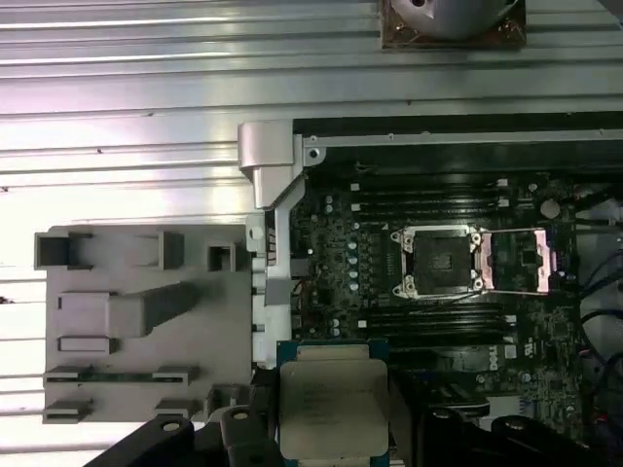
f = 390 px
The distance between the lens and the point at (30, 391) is 41cm.
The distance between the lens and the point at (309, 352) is 15cm.
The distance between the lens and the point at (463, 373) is 39cm.
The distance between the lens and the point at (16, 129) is 42cm.
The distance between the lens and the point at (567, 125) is 25cm.
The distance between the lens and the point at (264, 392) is 13cm.
